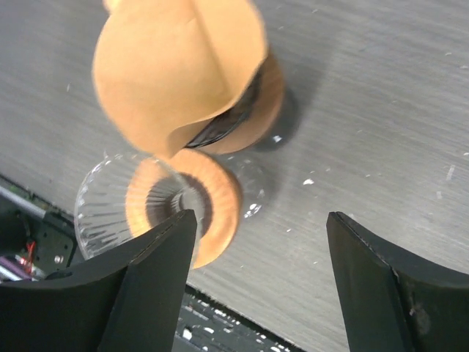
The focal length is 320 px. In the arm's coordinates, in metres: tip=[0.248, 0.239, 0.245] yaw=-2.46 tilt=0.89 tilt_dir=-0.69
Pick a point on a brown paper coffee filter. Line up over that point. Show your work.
Brown paper coffee filter: pixel (182, 48)
Going straight down, the gripper lands at: (310, 192)
Offset right in the picture: about -0.067 m
Offset up in the picture: about 0.106 m
Picture right, in the arm's axes = (cos(yaw), sin(yaw)) = (cos(-2.46), sin(-2.46)) = (-0.777, -0.630)
Picture up, in the arm's axes = (-sin(yaw), cos(yaw)) = (0.630, -0.777)
Move = offset right * picture right + offset up * picture up = -0.067 * (-0.777, -0.630) + 0.106 * (0.630, -0.777) = (0.119, -0.040) m
Goal = tip + move = (0.248, 0.239) + (0.119, -0.040) = (0.367, 0.199) m
Length of the move = sqrt(0.119^2 + (-0.040)^2) = 0.126 m
Already lined up (within 0.02 m)? 0.126 >= 0.02, so no
